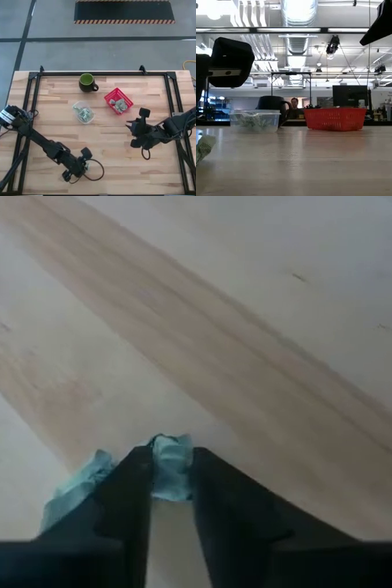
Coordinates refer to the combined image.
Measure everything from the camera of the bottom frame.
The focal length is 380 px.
**Question:** Find the depth of the tabletop @ [250, 326].
Options: 12.4 centimeters | 20.8 centimeters | 35.1 centimeters
**Answer:** 12.4 centimeters

**Question:** Quick check: how far is point [214, 499] from the tabletop @ [250, 326]?
Options: 6.2 centimeters | 11.8 centimeters
**Answer:** 6.2 centimeters

**Question:** 20 centimeters — is point [28, 307] closer than that to the camera?
Options: Yes | No
**Answer:** Yes

**Question:** Distance, point [338, 359] to point [28, 307]?
Options: 10.7 centimeters | 16.9 centimeters
**Answer:** 10.7 centimeters

**Question:** Would you say point [114, 362] sits under 9 centimeters away from the camera?
Options: No | Yes
**Answer:** No

**Question:** What distance is point [258, 552] from the camera at?
Options: 9.9 centimeters | 6.2 centimeters
**Answer:** 6.2 centimeters

**Question:** Work out whether point [338, 359] or point [214, 499] is the more distant one.
Options: point [338, 359] | point [214, 499]
**Answer:** point [338, 359]

**Question:** How much distance separates the camera from point [153, 300]?
Options: 7.4 centimeters | 12.9 centimeters
**Answer:** 12.9 centimeters

